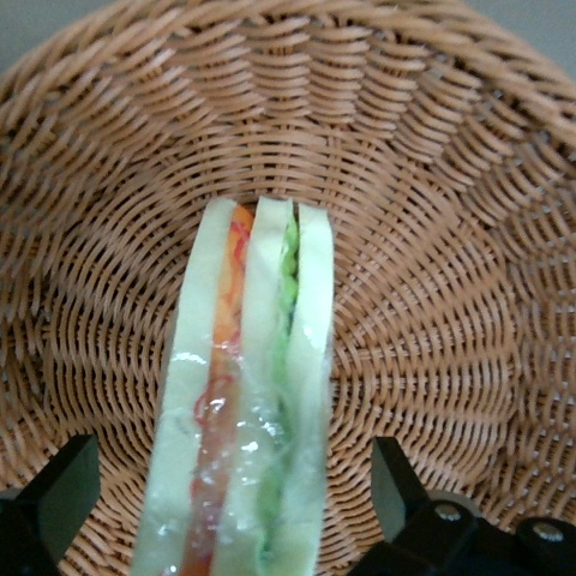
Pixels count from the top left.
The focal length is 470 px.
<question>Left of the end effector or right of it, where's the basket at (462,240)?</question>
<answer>right</answer>
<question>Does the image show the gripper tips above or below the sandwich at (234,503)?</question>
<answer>above</answer>
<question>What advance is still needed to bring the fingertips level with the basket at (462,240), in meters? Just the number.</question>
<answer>0.043</answer>
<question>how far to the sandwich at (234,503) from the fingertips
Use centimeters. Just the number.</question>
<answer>3.8</answer>
